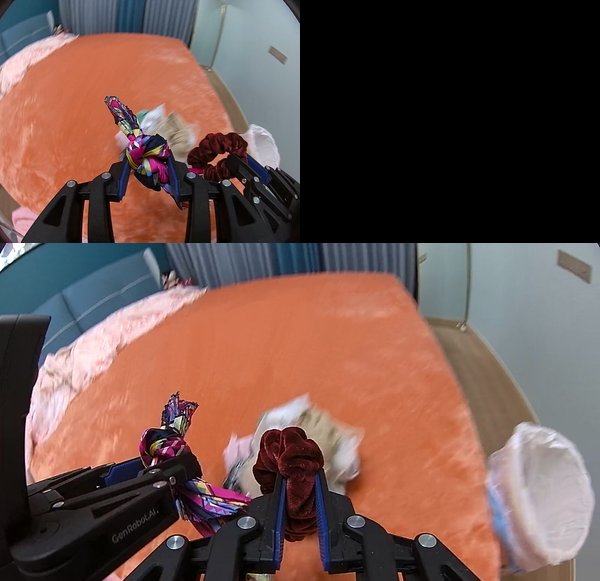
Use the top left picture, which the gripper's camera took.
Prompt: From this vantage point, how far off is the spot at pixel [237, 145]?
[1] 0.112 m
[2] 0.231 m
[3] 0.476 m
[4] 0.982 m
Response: [1]

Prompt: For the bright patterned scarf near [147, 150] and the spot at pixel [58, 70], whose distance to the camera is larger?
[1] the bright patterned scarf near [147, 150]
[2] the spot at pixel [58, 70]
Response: [2]

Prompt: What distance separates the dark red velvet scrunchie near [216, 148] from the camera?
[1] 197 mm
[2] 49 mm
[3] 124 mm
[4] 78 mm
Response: [3]

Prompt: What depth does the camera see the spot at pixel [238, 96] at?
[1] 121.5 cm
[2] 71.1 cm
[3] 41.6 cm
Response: [1]

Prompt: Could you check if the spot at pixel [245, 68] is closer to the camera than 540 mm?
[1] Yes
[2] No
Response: [2]

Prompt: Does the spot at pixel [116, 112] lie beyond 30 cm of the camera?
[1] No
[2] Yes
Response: [1]

